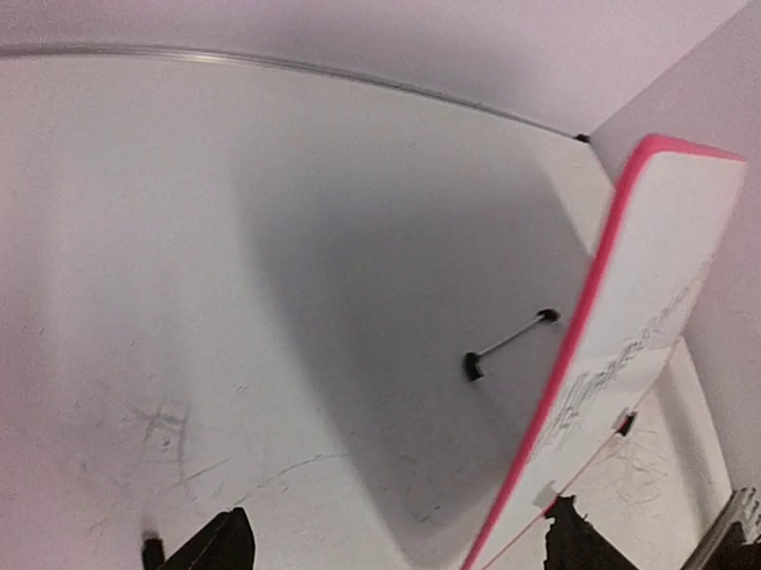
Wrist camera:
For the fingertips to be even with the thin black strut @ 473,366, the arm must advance 0.27 m.
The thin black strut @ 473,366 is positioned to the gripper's right.
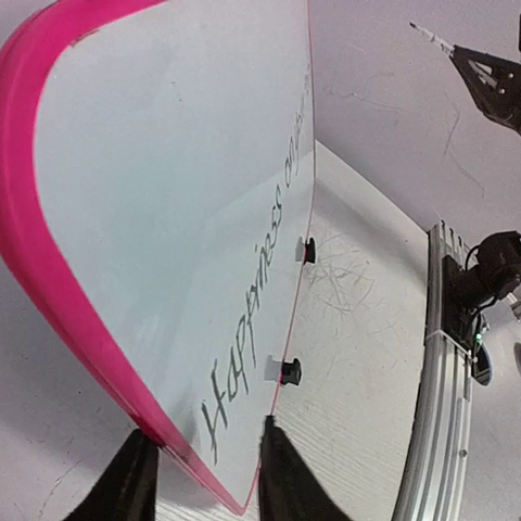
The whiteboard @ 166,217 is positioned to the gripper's left.
